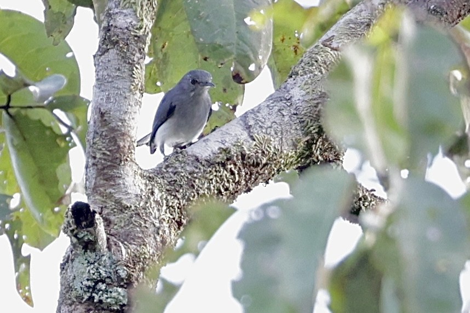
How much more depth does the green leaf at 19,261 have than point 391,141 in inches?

I'd say 22.3 in.

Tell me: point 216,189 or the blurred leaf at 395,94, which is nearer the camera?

The blurred leaf at 395,94 is the nearer one.

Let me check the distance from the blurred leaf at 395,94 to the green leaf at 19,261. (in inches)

About 28.1 in apart.

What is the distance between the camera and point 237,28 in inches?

The depth is 44.1 in.

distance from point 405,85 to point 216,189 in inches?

Around 16.1 in, point to point.

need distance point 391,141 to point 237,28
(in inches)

The distance is about 17.3 in.

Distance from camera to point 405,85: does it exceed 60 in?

No.

